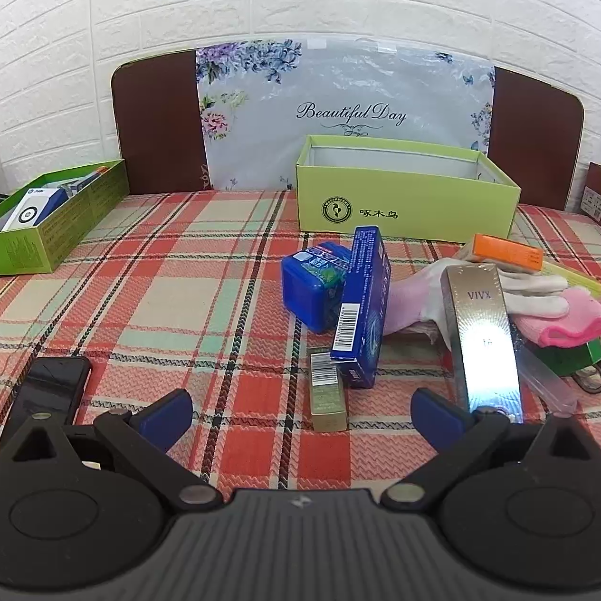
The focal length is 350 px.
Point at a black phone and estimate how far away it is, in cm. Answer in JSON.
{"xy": [52, 393], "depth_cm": 23.6}
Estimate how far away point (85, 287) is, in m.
0.358
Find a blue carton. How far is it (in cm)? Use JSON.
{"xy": [363, 312], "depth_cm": 23.0}
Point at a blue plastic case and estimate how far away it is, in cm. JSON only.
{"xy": [313, 283], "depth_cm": 27.8}
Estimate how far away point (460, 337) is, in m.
0.207
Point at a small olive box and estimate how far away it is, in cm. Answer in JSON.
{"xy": [328, 393], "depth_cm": 22.8}
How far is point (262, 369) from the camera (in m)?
0.273
